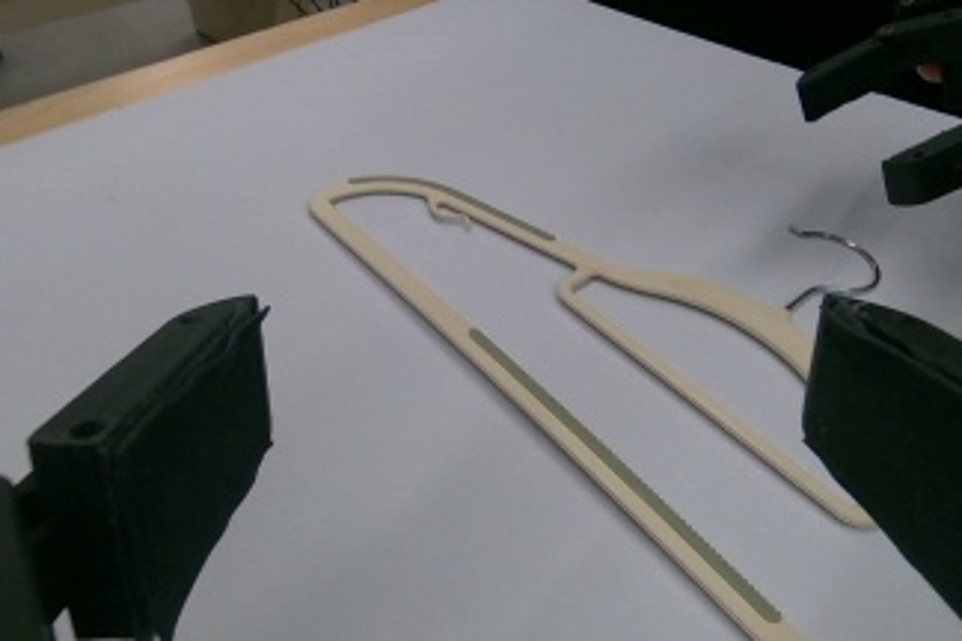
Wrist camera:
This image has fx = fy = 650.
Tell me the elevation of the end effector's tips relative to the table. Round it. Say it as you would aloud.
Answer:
twelve centimetres
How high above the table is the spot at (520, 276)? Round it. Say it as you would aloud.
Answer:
zero centimetres
